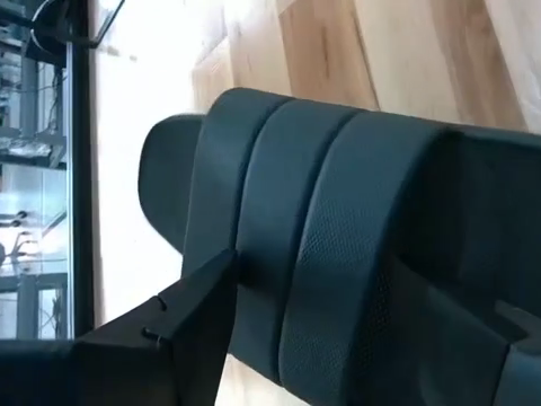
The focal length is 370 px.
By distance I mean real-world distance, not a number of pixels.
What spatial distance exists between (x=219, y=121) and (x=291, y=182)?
0.037 m

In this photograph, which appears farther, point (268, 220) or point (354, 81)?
point (354, 81)

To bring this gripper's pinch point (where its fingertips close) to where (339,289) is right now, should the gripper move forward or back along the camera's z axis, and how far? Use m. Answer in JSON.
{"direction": "back", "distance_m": 0.019}

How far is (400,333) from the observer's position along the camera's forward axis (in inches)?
3.59

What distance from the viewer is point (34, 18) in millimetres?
469

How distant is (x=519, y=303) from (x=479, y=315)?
35 mm

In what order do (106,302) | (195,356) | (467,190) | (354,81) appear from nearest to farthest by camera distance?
(195,356)
(467,190)
(354,81)
(106,302)

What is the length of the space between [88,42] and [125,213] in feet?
0.829

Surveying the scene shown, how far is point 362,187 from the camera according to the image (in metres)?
0.088

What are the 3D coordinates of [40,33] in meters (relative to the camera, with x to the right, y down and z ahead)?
(-0.291, -0.214, 0.472)

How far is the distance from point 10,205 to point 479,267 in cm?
414.1

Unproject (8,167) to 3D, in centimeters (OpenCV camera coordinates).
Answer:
(-241.7, -32.7, 345.1)

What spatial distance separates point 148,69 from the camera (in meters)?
0.327

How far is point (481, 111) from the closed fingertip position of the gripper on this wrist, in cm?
7.5

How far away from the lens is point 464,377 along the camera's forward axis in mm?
67

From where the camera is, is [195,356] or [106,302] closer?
[195,356]

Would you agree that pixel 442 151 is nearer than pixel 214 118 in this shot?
Yes

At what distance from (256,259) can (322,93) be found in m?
0.098

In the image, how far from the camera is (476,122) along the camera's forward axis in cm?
11.8

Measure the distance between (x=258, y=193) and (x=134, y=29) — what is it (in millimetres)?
327

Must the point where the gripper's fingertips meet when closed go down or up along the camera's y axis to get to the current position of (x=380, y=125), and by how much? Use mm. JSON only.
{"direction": "up", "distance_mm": 40}

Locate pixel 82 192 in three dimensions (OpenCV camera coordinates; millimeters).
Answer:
(-215, -12, 426)

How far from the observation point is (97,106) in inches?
17.12

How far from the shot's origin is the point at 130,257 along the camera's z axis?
1.091 feet

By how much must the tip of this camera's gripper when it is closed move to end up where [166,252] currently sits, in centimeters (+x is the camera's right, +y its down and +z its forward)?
(-9.4, 1.7, 17.1)

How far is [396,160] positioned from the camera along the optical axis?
0.085 meters

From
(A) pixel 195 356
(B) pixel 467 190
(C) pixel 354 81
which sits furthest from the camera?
(C) pixel 354 81
